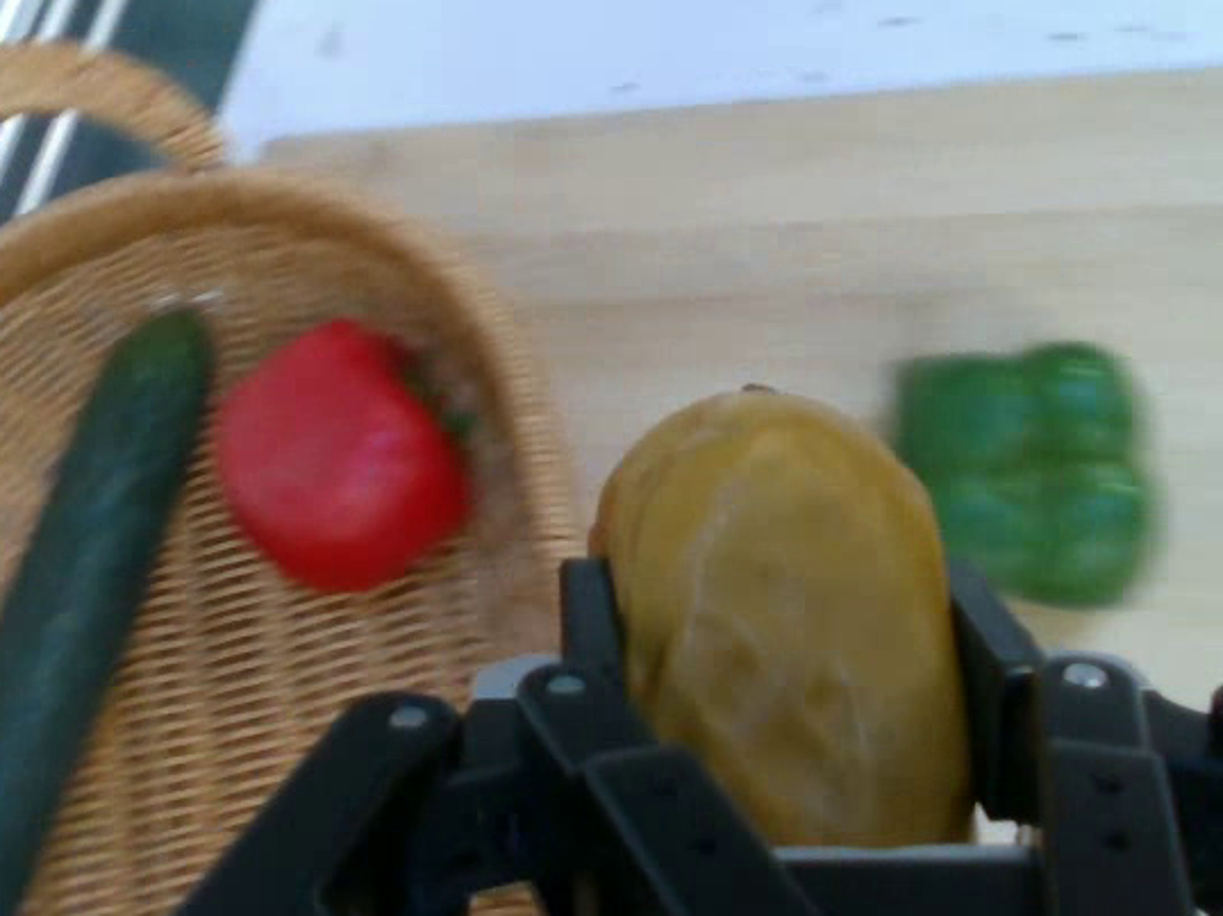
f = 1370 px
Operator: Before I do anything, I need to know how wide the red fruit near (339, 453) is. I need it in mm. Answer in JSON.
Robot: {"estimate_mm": 62}
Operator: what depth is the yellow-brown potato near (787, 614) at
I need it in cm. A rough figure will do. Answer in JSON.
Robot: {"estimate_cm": 16}
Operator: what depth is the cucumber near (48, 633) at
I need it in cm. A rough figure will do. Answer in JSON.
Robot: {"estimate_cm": 40}
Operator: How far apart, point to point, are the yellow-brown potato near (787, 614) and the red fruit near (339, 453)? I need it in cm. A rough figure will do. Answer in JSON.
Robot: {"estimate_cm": 22}
